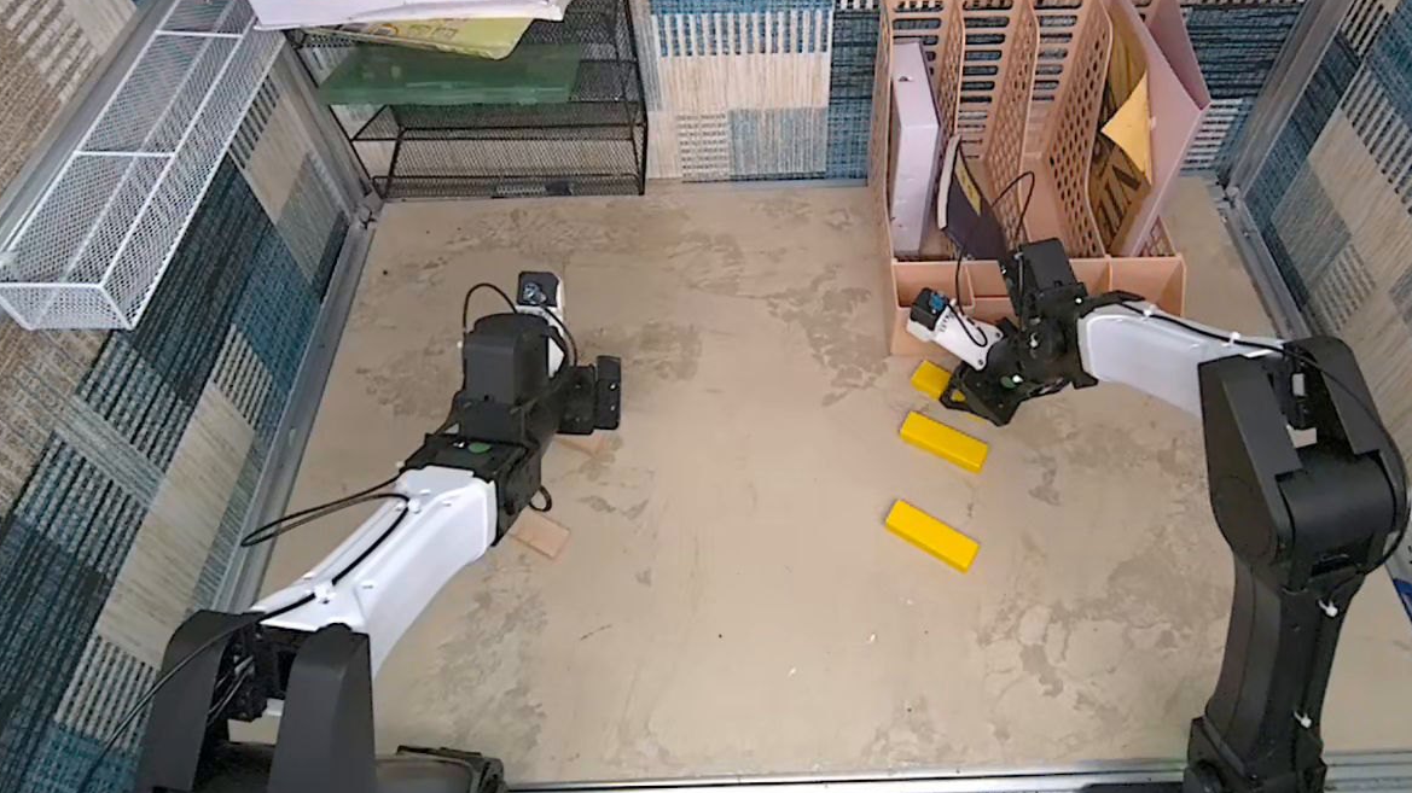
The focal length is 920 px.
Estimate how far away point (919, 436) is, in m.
0.981
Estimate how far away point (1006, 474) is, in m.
0.968
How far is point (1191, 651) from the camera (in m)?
0.848
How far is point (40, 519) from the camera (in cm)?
72.1
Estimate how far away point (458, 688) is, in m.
0.834
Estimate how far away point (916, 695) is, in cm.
82.5
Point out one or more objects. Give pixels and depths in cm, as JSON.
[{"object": "dark notebook in organizer", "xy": [975, 221], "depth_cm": 109.9}, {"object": "yellow paper in organizer", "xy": [1129, 126], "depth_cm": 92.3}, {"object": "white binder in organizer", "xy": [916, 115], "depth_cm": 100.7}, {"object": "black wire shelf rack", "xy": [594, 143], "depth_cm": 121.2}, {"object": "green folder on shelf", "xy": [527, 76], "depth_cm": 102.0}]
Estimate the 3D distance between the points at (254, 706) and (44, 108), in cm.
54.0
